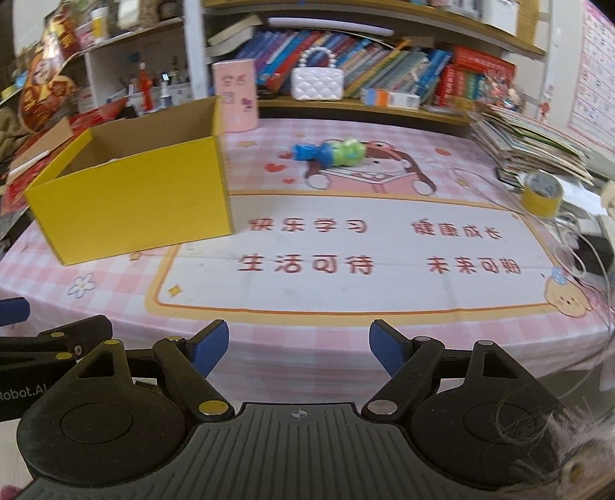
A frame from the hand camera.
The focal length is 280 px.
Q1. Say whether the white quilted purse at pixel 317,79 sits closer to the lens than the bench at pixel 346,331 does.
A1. no

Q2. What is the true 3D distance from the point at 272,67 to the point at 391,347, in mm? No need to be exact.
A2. about 750 millimeters

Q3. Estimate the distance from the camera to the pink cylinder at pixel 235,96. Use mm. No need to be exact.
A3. about 519 millimeters

